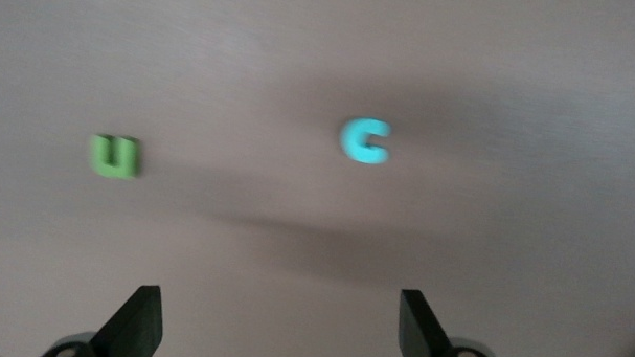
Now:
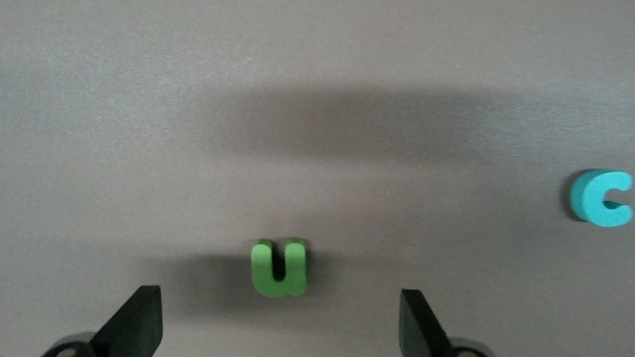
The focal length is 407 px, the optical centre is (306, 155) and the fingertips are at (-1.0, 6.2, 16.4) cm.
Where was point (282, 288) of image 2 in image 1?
[115, 171]
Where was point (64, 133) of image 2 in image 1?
out of view
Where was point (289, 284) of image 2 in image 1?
[119, 169]
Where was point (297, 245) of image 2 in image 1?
[130, 142]
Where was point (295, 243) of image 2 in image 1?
[128, 140]
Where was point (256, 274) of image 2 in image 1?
[94, 158]
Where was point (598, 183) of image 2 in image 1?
[361, 128]
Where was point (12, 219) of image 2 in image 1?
out of view
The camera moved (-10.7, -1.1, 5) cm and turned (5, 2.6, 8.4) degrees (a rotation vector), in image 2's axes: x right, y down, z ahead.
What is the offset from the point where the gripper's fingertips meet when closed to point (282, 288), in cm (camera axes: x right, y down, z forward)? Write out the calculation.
Same point in image 1: (115, 171)
Lens distortion: small
Without the rotation = (115, 171) rotated by (-5, -2.6, -8.4) degrees = (97, 238)
Shift in x = 97 - 282 = -185 px
Pixels from centre = 97 - 306 = -209 px
Depth = (focal length × move right - pixels from centre × move ahead) / shift = (407 × (-10.7) - (-209) × 5) / (-185) = (-4354.9 - (-1045)) / (-185) = -3309.9 / (-185) = 17.9 cm
Right of the camera = (x - centre x) × depth / focal length = (282 - 306) × 17.9 / 407 = -1.1 cm
Down from the camera = (y - centre y) × depth / focal length = (288 - 155) × 17.9 / 407 = 5.8 cm
From the fingertips = (right, down, depth) - fingertips = (-1.1, 5.8, 17.9) - (-1.0, 6.2, 16.4) = (-0.1, -0.4, 1.5) cm
Between the fingers? maybe
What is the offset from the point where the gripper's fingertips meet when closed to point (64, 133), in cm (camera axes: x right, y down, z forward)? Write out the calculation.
Same point in image 1: out of view, so can't triangulate
Estimated depth ≈ 17.5 cm
Right of the camera = (x - centre x) × depth / focal length = (64 - 306) × 17.5 / 407 = -10.4 cm
Down from the camera = (y - centre y) × depth / focal length = (133 - 155) × 17.5 / 407 = -0.9 cm
From the fingertips = (right, down, depth) - fingertips = (-10.4, -0.9, 17.5) - (-1.0, 6.2, 16.4) = (-9.4, -7.1, 1.1) cm
Between the fingers? no
